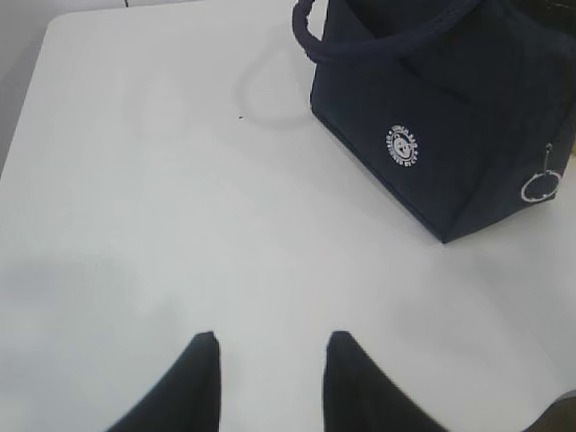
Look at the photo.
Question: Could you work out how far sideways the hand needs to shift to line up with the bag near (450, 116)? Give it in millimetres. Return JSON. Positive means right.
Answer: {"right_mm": 124}

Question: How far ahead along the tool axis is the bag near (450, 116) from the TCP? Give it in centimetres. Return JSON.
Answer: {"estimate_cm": 26}

